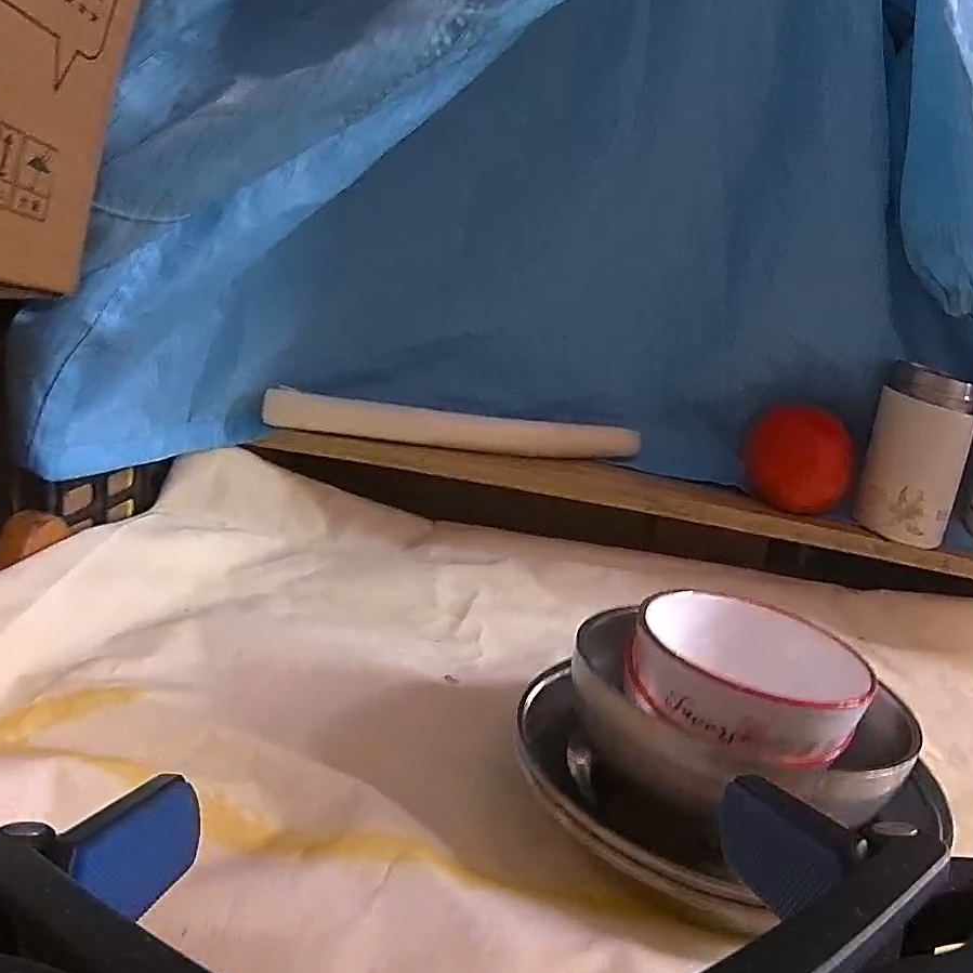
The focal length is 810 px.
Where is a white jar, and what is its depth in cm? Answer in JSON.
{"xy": [922, 435], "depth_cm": 42.6}
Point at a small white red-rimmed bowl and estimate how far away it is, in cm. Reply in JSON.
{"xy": [735, 699], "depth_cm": 22.8}
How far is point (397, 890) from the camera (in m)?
0.200
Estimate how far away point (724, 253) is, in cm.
46.8
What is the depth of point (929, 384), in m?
0.419
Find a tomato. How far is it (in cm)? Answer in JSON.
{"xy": [796, 449], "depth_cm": 45.5}
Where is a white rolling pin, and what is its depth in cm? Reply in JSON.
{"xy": [302, 410], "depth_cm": 46.8}
